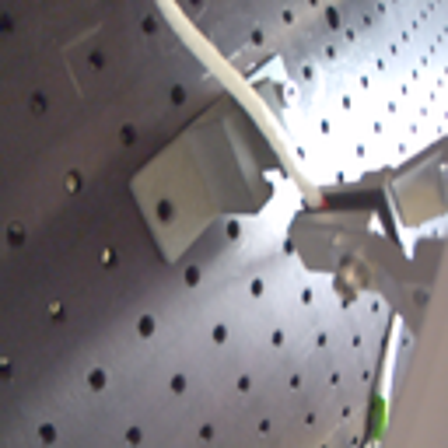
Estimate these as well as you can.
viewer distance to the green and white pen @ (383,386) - 0.233 meters.
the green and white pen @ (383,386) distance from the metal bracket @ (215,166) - 0.179 meters.
